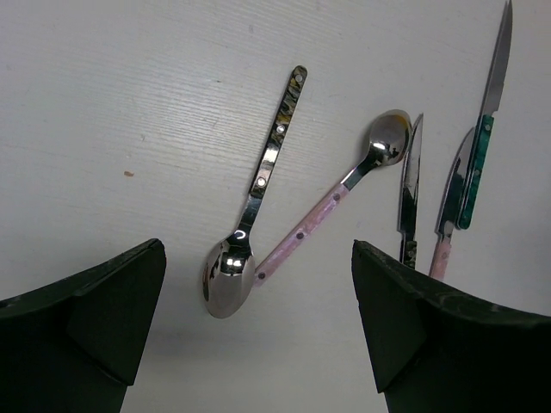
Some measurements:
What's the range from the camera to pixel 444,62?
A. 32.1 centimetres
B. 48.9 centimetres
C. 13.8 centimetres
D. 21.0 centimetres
A
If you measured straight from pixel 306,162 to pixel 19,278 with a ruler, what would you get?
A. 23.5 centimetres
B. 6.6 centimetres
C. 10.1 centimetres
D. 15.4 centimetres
A
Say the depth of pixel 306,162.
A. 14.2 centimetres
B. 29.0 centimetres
B
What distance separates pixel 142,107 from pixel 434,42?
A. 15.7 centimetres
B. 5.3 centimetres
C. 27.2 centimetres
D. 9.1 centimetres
C
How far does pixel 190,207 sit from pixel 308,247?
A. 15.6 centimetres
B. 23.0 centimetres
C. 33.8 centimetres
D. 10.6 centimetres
D
